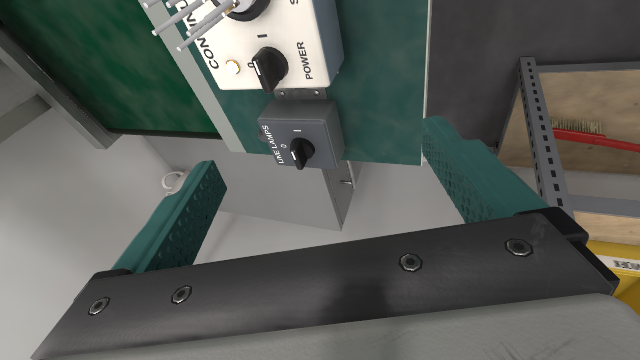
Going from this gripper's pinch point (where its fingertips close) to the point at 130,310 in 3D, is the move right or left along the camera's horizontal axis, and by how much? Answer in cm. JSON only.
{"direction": "left", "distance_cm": 4.0}

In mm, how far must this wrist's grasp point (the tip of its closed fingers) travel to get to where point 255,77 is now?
168

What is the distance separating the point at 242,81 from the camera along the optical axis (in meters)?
0.291

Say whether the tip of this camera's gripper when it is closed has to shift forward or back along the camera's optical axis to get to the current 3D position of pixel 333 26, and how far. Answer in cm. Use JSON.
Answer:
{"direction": "forward", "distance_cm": 10.3}

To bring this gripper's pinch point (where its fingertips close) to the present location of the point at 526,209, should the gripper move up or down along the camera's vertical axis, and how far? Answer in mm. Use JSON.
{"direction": "down", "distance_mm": 21}

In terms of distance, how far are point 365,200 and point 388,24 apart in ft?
3.107

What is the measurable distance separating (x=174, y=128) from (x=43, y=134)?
380 mm

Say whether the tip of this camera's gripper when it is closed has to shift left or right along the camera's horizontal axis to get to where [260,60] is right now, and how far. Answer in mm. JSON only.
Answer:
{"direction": "left", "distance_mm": 48}

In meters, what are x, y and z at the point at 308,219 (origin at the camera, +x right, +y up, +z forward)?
(-0.036, -0.124, 0.902)

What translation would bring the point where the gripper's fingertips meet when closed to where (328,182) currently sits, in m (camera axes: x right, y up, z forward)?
(0.024, -0.019, 0.594)

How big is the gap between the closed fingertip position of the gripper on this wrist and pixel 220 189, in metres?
0.055

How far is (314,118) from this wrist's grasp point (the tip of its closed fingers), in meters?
0.174

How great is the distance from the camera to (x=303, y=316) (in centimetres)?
5.4

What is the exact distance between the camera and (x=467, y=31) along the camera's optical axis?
903 millimetres

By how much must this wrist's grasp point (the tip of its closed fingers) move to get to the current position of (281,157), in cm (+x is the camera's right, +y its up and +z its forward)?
(-5.0, 1.7, 23.0)

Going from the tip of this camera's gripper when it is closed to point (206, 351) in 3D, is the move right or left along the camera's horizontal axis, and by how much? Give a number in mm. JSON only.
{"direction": "left", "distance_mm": 19}

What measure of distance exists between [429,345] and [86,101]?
0.682 metres

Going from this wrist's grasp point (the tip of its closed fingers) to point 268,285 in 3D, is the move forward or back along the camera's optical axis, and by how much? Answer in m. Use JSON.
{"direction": "back", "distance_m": 0.091}

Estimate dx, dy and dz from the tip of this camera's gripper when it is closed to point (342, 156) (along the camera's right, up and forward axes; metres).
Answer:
(0.034, 0.021, 0.257)

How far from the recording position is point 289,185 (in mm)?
789
